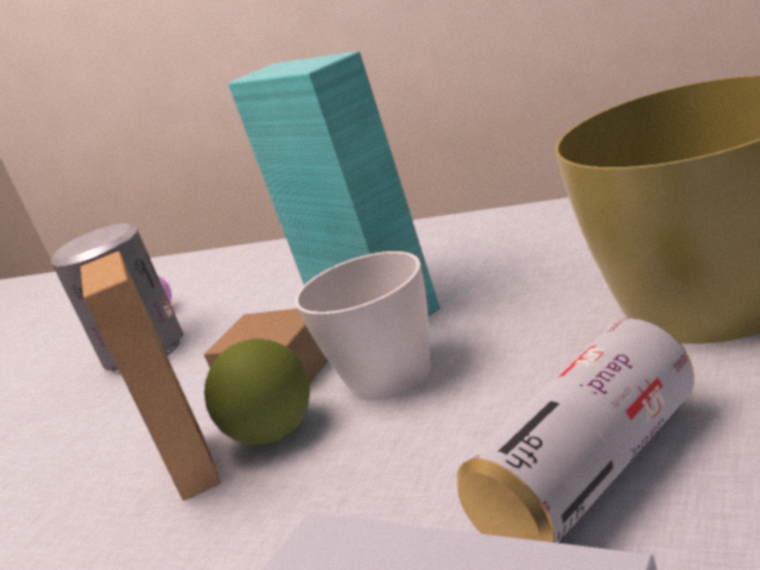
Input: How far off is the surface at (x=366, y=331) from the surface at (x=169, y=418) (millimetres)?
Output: 126 mm.
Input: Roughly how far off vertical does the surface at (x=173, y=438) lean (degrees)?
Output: 0 degrees.
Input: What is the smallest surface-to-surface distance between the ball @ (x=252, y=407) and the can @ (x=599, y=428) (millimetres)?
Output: 152 mm.
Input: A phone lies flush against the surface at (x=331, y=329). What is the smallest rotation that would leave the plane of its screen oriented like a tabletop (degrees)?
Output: 83 degrees.
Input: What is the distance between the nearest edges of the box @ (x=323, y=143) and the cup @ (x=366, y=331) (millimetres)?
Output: 13 mm.
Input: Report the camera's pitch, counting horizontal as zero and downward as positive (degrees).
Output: 22 degrees.
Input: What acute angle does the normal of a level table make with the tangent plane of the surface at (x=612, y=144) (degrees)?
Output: 4 degrees.
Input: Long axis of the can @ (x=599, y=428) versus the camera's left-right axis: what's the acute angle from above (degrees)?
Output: 44 degrees.
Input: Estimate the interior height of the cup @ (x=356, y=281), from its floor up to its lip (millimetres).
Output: 69 mm.
